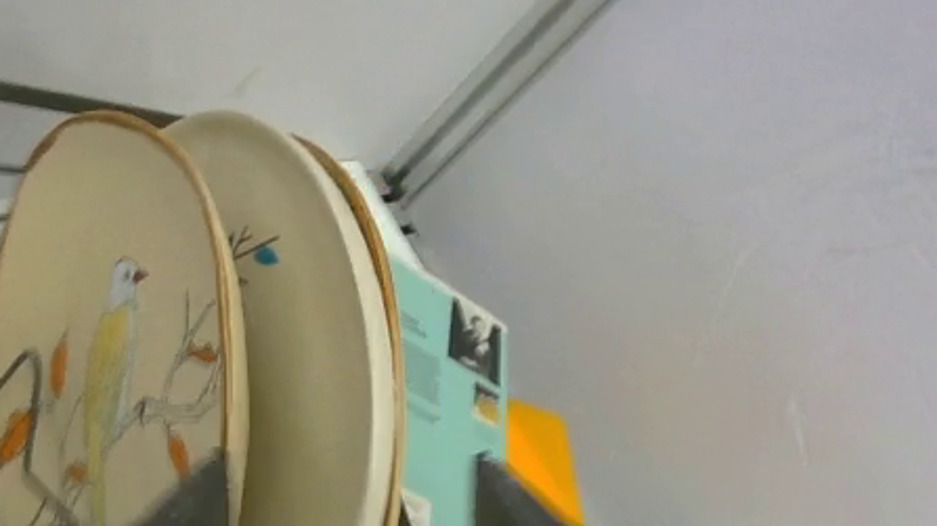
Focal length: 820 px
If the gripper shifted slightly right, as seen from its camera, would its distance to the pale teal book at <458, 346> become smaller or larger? Smaller.
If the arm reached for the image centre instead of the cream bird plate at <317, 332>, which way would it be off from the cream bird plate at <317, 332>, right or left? Right.
